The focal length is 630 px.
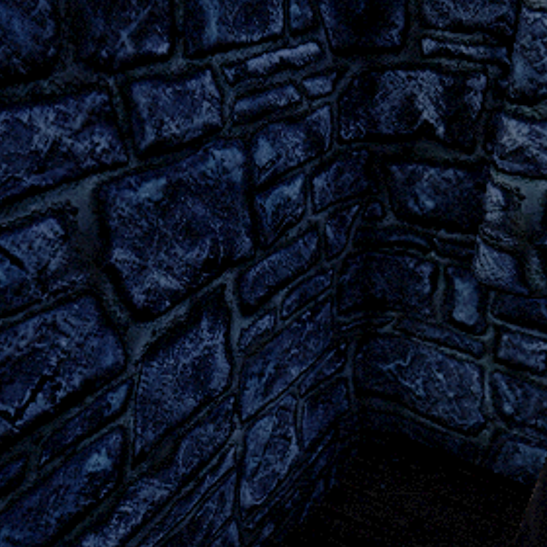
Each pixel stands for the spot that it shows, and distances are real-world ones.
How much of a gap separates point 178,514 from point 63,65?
2.82 metres

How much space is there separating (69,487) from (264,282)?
1.67 m

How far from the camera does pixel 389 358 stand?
5653mm

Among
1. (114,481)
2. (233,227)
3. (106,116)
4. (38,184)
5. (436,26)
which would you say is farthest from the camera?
(436,26)

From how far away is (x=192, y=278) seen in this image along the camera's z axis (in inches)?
144

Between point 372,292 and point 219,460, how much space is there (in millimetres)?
1908

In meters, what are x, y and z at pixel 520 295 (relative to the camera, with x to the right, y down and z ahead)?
(1.90, 0.17, 4.62)

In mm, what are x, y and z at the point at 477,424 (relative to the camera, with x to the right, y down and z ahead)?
(1803, 1311, 5405)

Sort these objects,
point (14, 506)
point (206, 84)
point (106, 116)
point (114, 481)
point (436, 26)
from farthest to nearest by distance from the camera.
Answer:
point (436, 26) > point (114, 481) > point (206, 84) > point (14, 506) > point (106, 116)

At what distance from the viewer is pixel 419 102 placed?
177 inches

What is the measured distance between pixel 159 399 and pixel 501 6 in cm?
326

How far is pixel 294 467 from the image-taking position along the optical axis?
5.34 m

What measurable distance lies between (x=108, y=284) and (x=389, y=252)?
106 inches

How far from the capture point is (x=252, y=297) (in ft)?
13.8

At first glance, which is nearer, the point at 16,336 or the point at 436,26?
the point at 16,336

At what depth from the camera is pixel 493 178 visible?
417cm

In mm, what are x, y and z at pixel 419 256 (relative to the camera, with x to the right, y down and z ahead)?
(1215, -147, 5053)

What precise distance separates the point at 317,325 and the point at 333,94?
182cm

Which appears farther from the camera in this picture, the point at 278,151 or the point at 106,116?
the point at 278,151

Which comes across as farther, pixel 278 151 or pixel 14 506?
pixel 278 151

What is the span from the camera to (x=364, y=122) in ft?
15.3

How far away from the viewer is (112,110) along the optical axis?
2899mm

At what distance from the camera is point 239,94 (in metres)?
3.57
